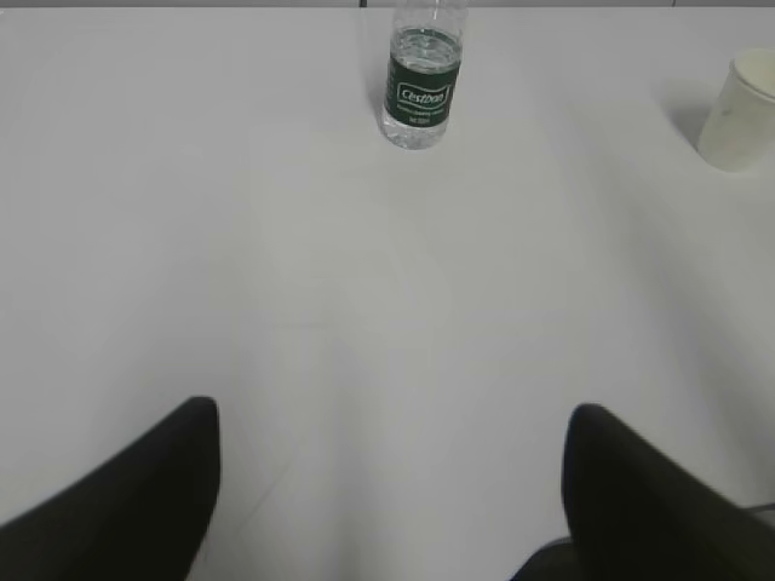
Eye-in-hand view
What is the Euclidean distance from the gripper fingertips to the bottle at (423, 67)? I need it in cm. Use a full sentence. Distance from the claw tips to the bottle at (423, 67) is estimated at 38.6 cm.
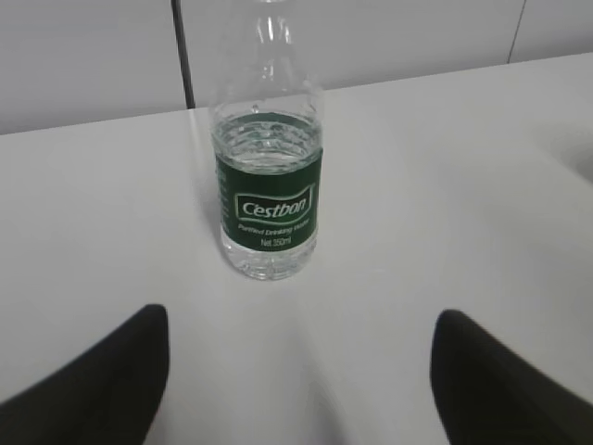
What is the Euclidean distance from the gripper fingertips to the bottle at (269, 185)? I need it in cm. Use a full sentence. Distance from the claw tips to the bottle at (269, 185) is estimated at 11.2 cm.
